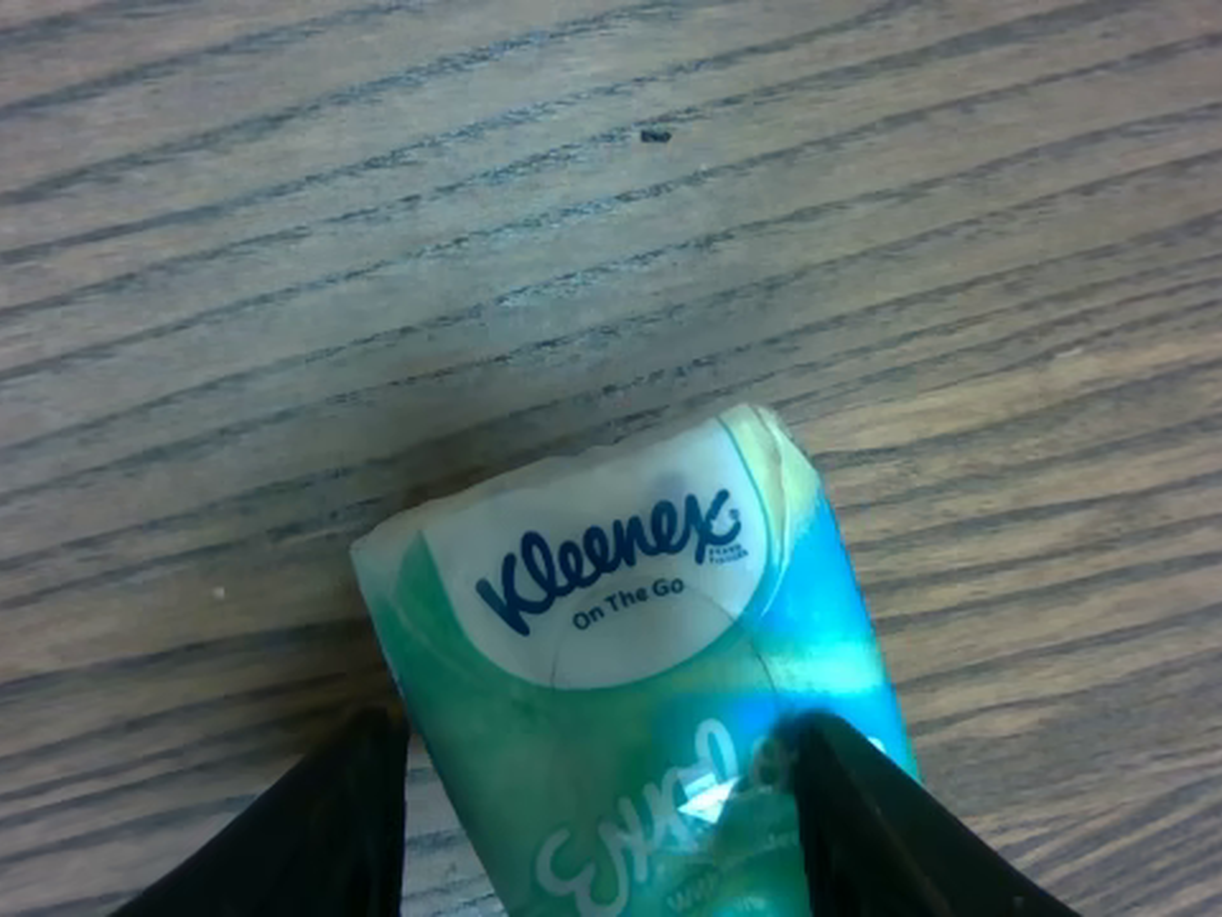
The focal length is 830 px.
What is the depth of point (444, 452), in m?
0.11
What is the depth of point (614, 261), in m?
0.12
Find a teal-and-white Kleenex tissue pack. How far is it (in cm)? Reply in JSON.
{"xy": [612, 597], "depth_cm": 8.4}
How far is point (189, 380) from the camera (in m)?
0.11
